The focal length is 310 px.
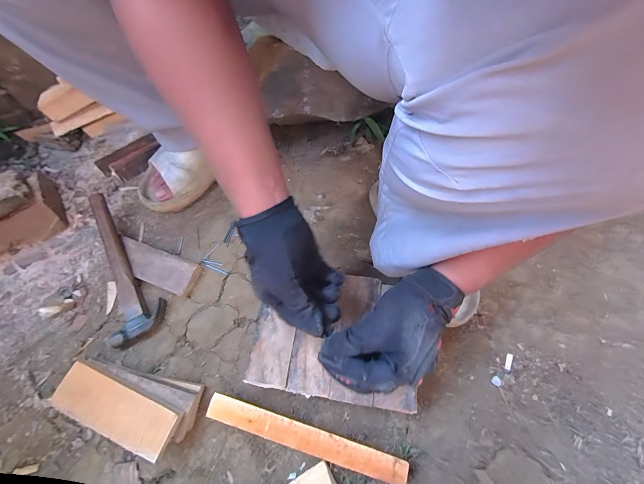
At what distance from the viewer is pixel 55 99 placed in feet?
2.016

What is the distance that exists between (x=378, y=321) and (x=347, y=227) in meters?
0.304

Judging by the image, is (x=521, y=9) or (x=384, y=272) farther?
(x=384, y=272)

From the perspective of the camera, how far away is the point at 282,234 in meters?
0.329

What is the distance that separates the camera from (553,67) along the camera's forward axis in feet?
0.331

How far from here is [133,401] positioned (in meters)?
0.422

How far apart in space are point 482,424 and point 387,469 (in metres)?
0.170

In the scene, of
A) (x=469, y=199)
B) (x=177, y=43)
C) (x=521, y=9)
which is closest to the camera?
(x=521, y=9)

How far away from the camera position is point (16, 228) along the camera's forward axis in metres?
0.554

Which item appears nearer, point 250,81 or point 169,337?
point 250,81

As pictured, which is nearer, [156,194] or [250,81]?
[250,81]

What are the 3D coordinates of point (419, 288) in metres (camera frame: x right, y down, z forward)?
(0.100, 0.048, 0.314)

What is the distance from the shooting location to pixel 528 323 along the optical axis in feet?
1.679

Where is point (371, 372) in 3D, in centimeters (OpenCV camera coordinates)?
(4.9, 13.0, 30.6)

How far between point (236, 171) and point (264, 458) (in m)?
0.406

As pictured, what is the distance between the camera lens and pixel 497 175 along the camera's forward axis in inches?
6.00

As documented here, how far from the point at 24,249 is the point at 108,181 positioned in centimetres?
19.1

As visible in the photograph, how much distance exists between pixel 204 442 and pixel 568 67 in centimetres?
55.8

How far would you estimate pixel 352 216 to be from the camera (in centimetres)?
60.5

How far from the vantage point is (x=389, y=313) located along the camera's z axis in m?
0.308

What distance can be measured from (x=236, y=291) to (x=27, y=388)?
1.135 feet

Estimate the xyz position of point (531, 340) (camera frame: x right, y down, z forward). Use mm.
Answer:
(345, 162, 505)

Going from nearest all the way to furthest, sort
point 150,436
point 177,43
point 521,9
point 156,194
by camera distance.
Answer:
point 521,9 < point 177,43 < point 150,436 < point 156,194
